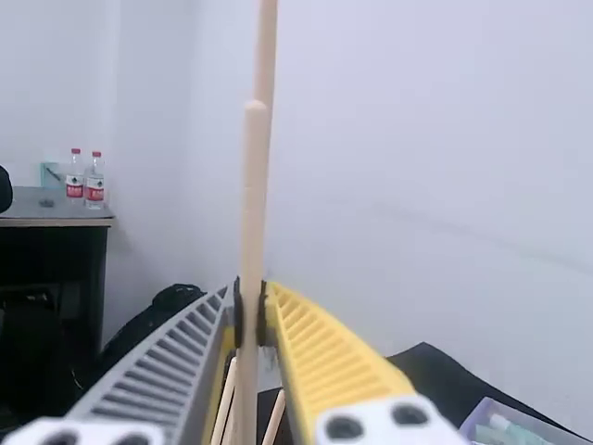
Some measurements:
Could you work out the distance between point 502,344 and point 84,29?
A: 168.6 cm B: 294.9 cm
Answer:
A
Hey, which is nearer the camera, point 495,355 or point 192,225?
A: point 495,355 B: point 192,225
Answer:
A
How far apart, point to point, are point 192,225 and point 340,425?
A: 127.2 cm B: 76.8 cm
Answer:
A
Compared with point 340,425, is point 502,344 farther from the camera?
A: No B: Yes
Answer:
B
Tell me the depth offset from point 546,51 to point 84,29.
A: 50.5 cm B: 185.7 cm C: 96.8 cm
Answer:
C
